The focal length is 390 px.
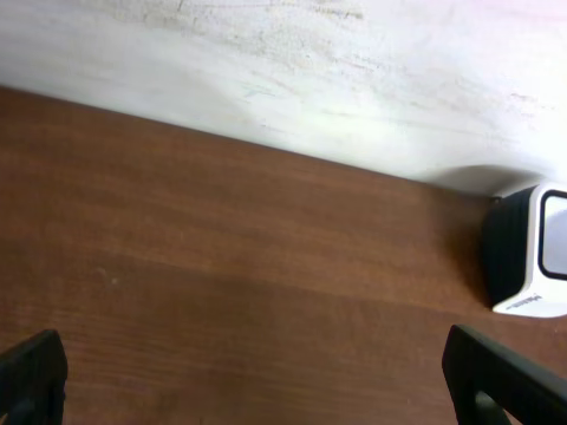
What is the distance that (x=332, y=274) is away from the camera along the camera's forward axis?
384 mm

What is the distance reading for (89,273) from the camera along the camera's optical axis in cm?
31.6

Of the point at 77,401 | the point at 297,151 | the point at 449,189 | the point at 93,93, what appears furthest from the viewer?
the point at 449,189

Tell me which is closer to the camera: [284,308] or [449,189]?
[284,308]

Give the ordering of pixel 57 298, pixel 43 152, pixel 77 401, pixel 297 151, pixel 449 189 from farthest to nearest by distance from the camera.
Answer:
1. pixel 449 189
2. pixel 297 151
3. pixel 43 152
4. pixel 57 298
5. pixel 77 401

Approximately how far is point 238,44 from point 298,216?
0.574 ft

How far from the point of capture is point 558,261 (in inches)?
15.01

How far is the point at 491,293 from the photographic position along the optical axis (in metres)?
0.420

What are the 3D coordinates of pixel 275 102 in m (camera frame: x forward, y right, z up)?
(0.369, -0.008, 0.106)

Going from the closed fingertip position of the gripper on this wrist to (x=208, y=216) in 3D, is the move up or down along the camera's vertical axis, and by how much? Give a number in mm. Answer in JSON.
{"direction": "up", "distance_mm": 30}

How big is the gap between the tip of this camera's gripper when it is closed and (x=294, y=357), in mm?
262

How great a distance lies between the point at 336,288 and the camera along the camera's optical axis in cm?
37.9

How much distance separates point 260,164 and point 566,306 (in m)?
0.339

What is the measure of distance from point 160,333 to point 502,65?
13.94 inches

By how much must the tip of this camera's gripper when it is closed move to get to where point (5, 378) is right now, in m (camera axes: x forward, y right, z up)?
(-0.025, -0.046, 0.002)

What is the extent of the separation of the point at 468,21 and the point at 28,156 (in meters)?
0.385

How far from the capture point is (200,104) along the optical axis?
0.378m

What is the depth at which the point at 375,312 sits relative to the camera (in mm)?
380

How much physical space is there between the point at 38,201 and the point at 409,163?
0.381 meters

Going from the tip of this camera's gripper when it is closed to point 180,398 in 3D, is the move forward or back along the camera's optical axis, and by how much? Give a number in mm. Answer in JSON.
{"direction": "forward", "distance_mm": 204}

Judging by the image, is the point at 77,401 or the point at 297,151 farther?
the point at 297,151

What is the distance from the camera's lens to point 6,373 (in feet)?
0.229

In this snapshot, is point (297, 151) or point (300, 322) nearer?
point (300, 322)

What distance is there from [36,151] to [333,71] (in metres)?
0.283

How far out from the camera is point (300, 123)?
394 mm

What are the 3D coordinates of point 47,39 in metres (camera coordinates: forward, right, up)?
(0.317, -0.204, 0.150)

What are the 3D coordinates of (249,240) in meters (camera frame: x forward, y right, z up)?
(0.373, -0.033, -0.027)
